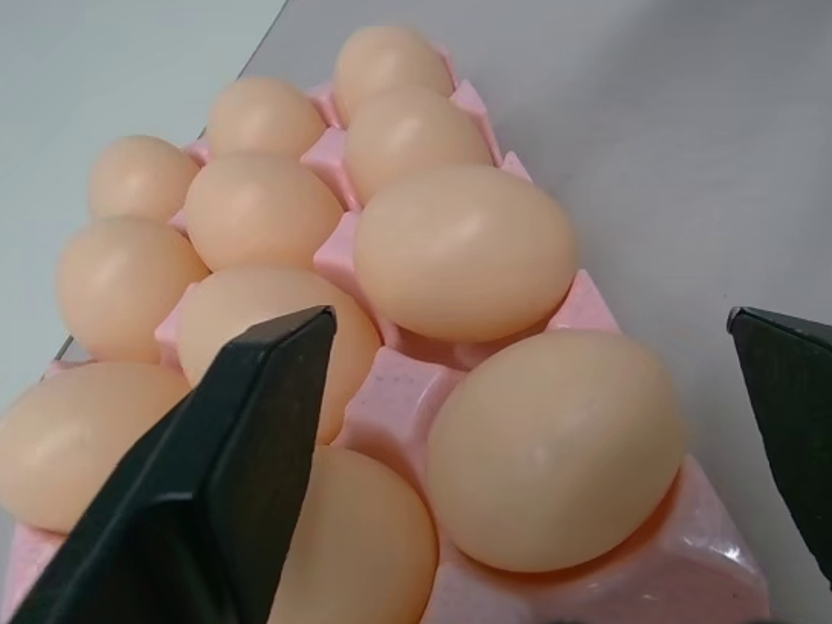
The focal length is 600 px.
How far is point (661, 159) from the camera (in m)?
0.18
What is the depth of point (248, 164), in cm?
15.7
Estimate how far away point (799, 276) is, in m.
0.15
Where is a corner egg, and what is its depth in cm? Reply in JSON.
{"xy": [551, 449], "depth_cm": 8.8}
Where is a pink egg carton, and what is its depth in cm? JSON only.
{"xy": [693, 578], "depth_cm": 9.2}
